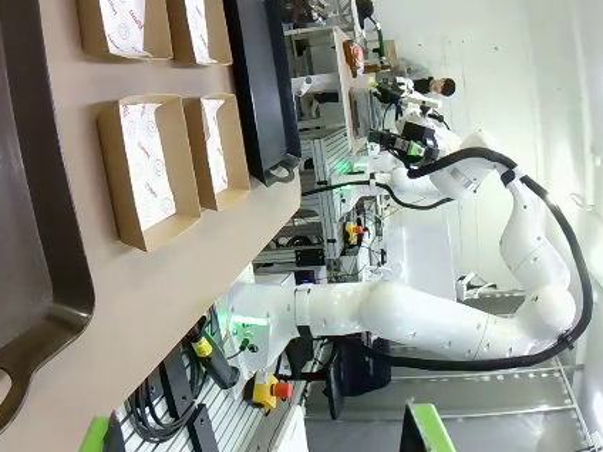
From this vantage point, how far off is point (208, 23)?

The depth is 71.2 centimetres.

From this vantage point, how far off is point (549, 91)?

The depth is 419.1 centimetres.

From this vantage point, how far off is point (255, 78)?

The depth is 88.8 centimetres.

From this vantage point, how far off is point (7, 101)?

The depth is 32.5 centimetres.

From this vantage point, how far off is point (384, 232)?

The depth is 295.0 centimetres.

